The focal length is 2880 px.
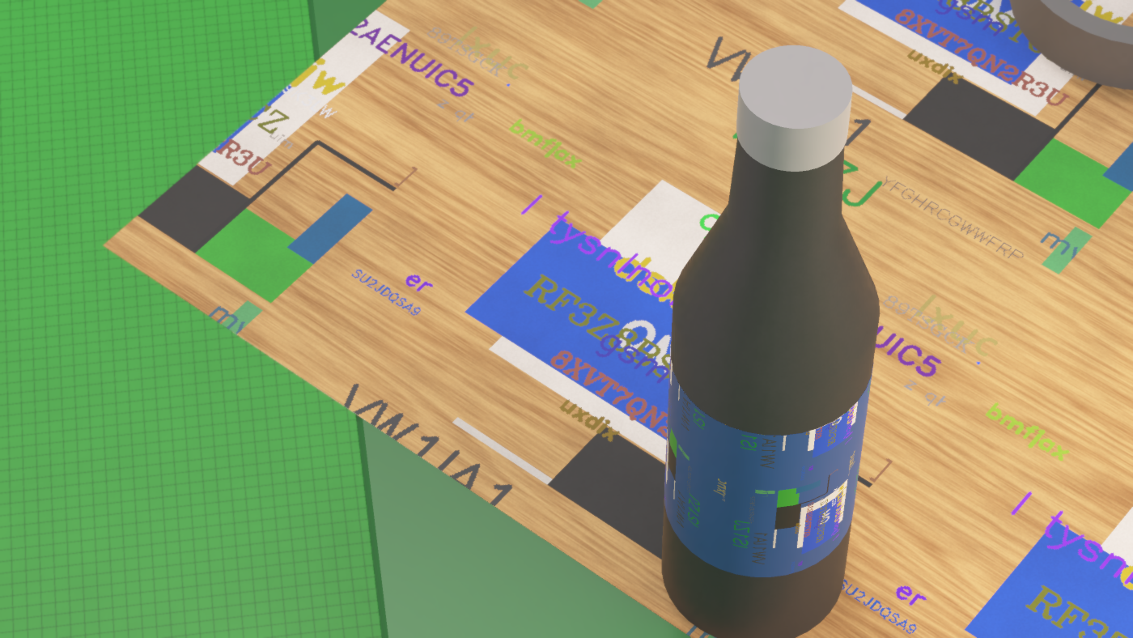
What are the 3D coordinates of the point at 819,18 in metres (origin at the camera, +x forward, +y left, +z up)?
(1.096, -0.096, 0.114)

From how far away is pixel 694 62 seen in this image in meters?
1.082

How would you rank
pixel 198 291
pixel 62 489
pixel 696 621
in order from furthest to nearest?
pixel 62 489 → pixel 198 291 → pixel 696 621

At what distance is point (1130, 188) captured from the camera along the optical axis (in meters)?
1.043

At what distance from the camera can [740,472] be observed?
0.851m

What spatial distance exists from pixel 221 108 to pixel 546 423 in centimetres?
94.2

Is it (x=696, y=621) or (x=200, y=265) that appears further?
(x=200, y=265)

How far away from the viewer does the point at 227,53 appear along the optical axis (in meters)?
1.909

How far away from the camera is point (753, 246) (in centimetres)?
79.3

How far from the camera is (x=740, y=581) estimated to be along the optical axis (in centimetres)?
89.6

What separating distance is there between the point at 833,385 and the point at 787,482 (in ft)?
0.145

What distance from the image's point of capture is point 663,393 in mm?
986

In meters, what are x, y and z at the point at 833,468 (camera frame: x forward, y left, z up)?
(0.858, -0.080, -0.045)

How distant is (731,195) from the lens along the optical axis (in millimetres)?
792

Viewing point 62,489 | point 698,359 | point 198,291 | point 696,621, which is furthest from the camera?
point 62,489

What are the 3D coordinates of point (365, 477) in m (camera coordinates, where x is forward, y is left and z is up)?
(0.967, 0.068, -0.053)

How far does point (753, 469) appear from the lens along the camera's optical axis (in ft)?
2.781

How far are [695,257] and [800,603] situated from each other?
142mm

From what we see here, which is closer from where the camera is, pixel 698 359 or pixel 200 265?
pixel 698 359

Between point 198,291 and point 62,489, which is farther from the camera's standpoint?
point 62,489

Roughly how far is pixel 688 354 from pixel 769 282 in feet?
0.138

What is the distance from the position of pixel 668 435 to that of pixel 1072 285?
20.7cm

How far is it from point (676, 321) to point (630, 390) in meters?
0.159
